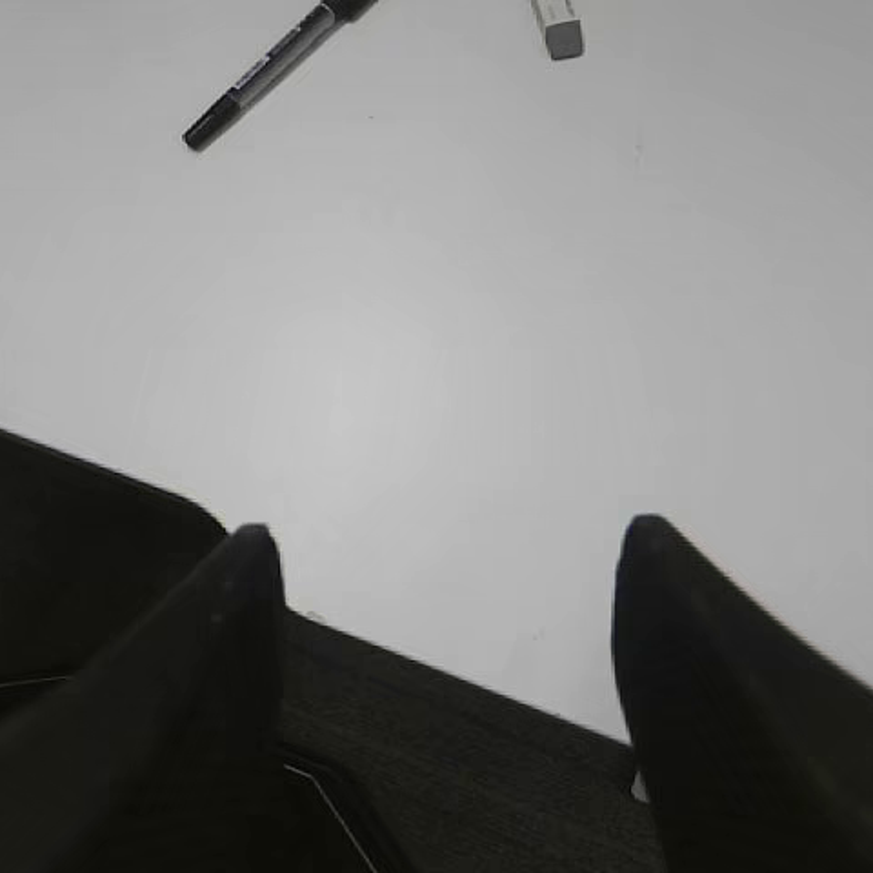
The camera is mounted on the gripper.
Q1. From the wrist camera's view, on which side of the gripper, right or left, could another object sit without sharing the grey eraser @ (561, 28)'s side?
A1. left

Q2. Which of the black pen @ (253, 90) or the grey eraser @ (561, 28) would a right-to-left scan of the image pass over first?
A2. the grey eraser

